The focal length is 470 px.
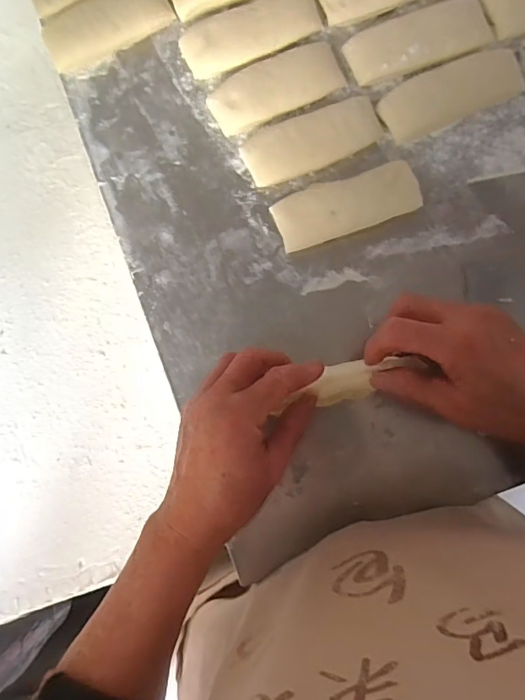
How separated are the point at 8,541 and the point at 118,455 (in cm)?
17.1

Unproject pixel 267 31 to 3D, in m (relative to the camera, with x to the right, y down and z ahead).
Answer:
(0.004, -0.288, 0.427)

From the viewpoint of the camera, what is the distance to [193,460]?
1.063ft

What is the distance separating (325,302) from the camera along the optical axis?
0.419 m

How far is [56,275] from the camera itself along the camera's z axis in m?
0.628

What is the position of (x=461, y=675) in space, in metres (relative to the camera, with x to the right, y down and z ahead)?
(0.086, 0.140, 0.203)

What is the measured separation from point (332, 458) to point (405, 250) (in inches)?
7.59

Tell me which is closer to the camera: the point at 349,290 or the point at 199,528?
the point at 199,528

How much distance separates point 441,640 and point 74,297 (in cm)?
56.0

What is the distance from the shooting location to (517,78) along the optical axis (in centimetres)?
41.8

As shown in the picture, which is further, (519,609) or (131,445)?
(131,445)

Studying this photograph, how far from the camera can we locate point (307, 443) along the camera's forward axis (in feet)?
1.357

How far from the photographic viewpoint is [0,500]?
0.595 meters

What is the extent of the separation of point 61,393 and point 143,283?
10.43 inches

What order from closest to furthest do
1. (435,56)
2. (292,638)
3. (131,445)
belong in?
(292,638) < (435,56) < (131,445)

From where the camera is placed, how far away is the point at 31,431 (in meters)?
0.610

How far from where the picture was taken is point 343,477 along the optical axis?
0.409 metres

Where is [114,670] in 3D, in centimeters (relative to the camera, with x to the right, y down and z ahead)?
(-9.3, 20.0, 29.5)

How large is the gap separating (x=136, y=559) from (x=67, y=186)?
0.501 meters

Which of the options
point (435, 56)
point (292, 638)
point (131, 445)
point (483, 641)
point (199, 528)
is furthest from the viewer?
point (131, 445)

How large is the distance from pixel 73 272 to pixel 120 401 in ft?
0.604

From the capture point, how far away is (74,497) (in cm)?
58.5

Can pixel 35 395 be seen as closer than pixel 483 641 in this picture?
No
